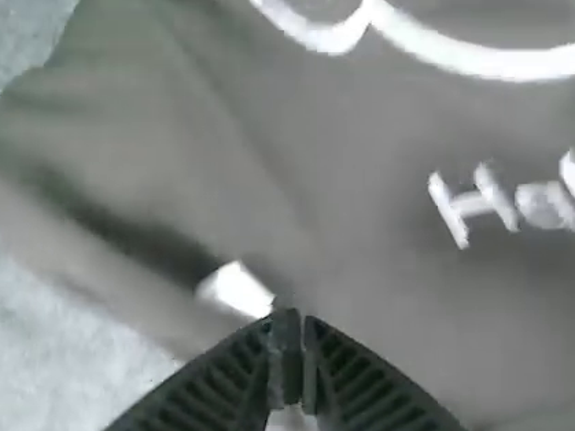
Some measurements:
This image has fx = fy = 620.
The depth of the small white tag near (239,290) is 17.0 cm.
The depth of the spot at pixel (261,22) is 15.7 cm.
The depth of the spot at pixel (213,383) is 10.9 cm.
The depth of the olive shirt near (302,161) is 16.9 cm.
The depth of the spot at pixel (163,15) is 15.3 cm.
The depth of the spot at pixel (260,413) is 11.2 cm.
